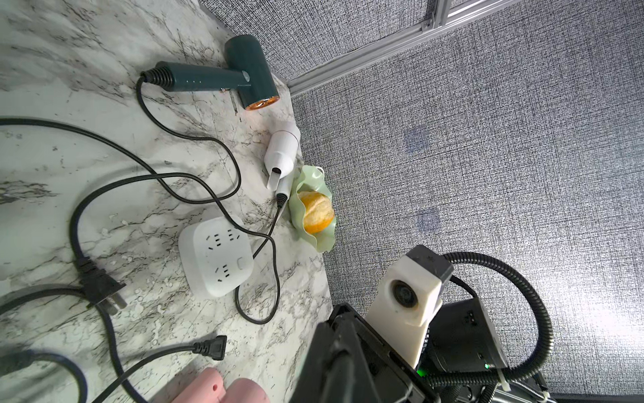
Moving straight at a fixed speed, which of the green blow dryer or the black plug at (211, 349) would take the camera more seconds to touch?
the green blow dryer
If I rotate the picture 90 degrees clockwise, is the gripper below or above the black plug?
below
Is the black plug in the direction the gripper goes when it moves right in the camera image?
no
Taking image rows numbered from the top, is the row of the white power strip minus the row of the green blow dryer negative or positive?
positive
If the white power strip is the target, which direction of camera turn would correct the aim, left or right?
left
